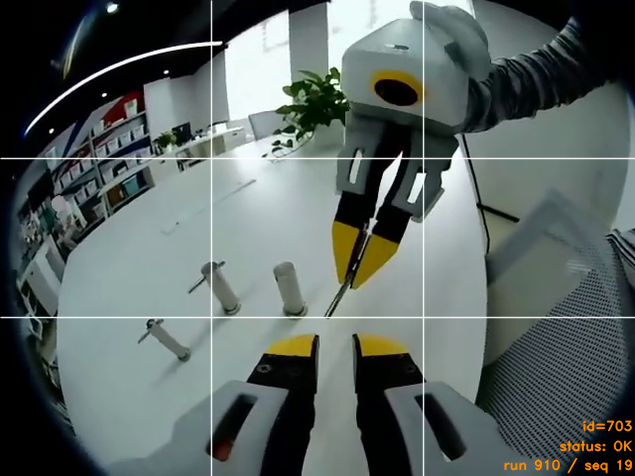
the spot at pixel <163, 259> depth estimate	11.5 inches.
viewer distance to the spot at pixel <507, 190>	62.7 inches.
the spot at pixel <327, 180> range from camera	20.3 inches.
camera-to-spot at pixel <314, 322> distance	8.1 inches.
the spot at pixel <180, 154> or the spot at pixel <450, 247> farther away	The spot at pixel <180, 154>.
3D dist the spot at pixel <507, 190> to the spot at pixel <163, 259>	103.0 inches.
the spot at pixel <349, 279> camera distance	6.1 inches.
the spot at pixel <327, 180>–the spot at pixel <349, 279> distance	15.9 inches.
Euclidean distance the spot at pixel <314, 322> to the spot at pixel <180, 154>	182.0 inches.
